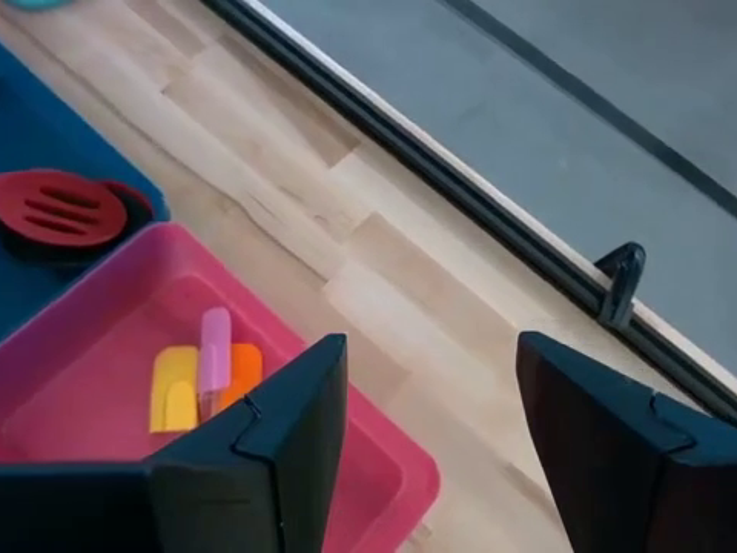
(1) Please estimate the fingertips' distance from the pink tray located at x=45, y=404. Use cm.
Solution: 35.3 cm.
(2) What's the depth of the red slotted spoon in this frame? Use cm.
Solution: 35.7 cm.
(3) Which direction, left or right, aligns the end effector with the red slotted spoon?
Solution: Left.
